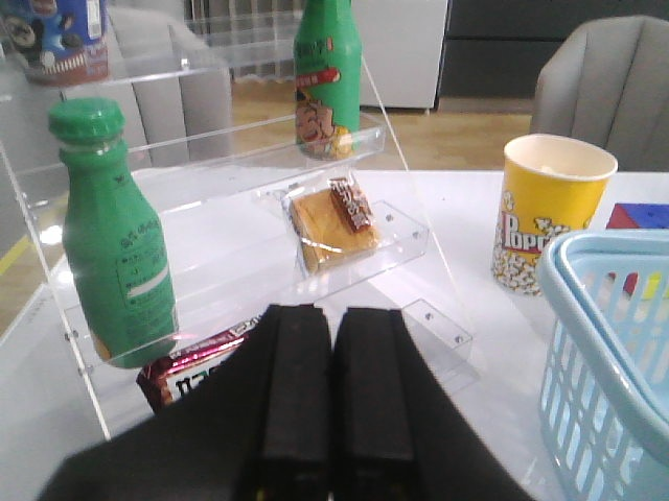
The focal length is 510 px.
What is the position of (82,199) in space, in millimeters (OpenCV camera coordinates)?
(-164, -18, 334)

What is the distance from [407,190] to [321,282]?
1.468ft

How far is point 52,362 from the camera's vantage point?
54.0 cm

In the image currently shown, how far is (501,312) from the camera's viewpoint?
62.4 centimetres

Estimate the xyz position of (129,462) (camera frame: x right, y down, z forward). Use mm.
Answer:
(-25, 29, 63)

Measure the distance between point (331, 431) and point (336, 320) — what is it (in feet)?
1.750

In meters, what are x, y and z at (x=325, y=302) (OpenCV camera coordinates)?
(-0.012, 0.093, 0.633)

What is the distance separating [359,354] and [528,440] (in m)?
0.453

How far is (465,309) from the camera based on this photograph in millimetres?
623

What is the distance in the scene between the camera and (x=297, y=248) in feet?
1.577

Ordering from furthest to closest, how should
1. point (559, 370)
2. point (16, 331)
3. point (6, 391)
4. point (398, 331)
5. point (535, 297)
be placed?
point (535, 297) > point (16, 331) > point (6, 391) > point (559, 370) > point (398, 331)

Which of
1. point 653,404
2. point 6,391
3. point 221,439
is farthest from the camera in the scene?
point 6,391

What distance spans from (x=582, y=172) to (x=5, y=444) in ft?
2.133

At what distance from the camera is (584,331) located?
332mm

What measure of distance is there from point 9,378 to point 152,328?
24.3 cm

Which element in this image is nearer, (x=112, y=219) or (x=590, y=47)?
(x=112, y=219)

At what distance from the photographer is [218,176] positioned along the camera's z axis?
0.453 metres

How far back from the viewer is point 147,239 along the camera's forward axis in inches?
14.10

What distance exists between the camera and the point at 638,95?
157.0cm

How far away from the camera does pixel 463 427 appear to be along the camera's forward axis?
77 millimetres

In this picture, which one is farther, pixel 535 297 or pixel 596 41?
pixel 596 41

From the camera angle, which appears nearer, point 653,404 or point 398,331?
point 398,331

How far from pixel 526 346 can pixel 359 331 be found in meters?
0.532
